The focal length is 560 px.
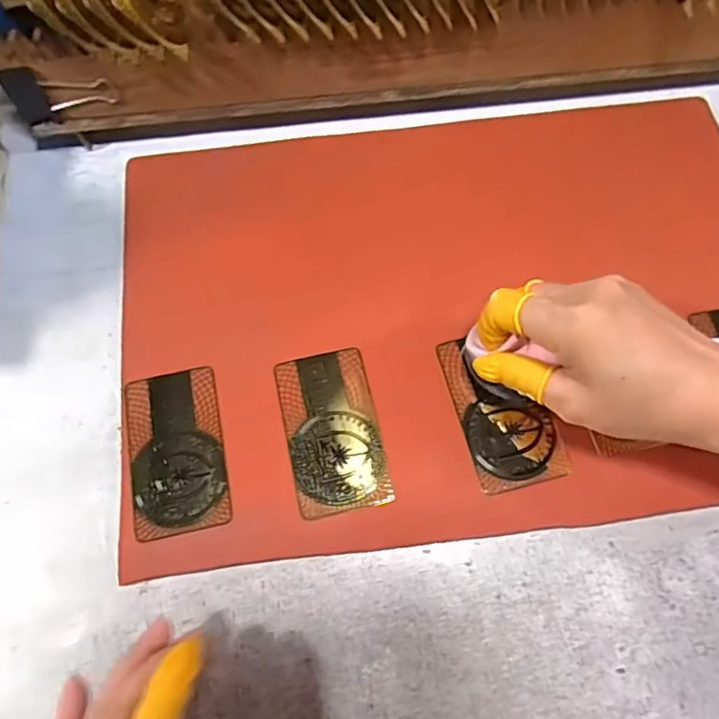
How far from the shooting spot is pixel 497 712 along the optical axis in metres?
0.257

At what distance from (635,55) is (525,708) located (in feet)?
1.261

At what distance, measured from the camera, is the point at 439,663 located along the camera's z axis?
0.266 m

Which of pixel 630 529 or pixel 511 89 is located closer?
pixel 630 529

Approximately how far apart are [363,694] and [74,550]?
0.160m

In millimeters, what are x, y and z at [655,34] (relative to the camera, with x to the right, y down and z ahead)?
(184, -202, 351)

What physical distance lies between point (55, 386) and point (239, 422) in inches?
4.28

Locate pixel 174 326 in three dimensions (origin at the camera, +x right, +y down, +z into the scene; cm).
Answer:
(-10.9, -1.9, 33.1)

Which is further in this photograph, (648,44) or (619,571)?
(648,44)

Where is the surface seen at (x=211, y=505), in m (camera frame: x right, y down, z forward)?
(-0.075, 0.074, 0.285)

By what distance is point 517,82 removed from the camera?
1.228 ft

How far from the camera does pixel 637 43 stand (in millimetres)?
356

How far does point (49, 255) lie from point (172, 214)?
7.9 centimetres

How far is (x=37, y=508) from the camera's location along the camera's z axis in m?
0.292

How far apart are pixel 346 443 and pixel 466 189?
0.213 metres

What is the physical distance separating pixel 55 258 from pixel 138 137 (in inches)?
4.26

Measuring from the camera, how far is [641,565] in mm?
280

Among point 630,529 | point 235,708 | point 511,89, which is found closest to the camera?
point 235,708

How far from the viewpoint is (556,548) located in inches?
11.16

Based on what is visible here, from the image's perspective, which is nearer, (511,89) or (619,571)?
(619,571)

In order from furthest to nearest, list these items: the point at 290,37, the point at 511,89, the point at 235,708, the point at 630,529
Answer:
the point at 511,89, the point at 290,37, the point at 630,529, the point at 235,708

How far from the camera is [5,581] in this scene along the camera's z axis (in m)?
0.281

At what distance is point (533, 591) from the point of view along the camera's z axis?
27.6cm
